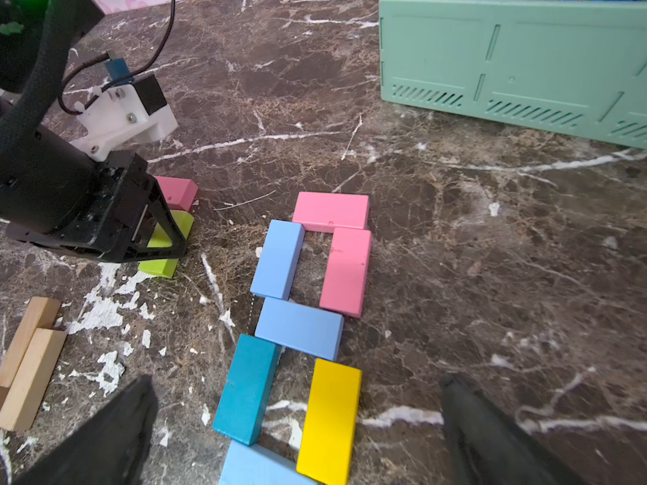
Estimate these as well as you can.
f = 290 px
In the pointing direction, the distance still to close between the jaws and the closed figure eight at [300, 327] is 0.09 m.
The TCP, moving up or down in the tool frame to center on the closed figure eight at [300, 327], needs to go 0.07 m down.
